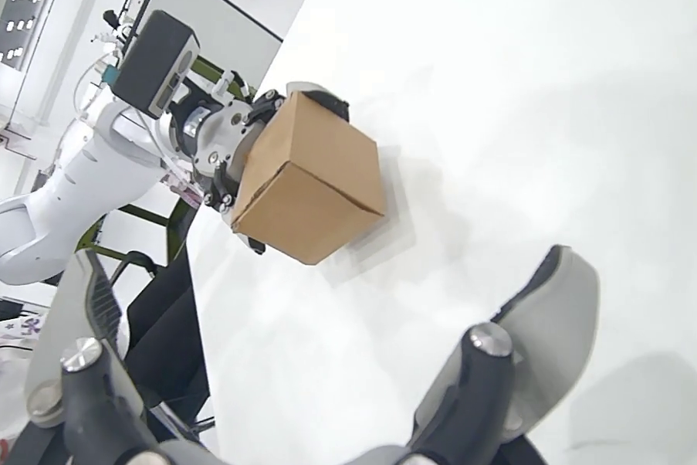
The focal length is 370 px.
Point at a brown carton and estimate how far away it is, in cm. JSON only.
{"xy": [312, 193], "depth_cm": 24.5}
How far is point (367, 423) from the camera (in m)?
0.253
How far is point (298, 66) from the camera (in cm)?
54.7
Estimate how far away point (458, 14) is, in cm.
30.8
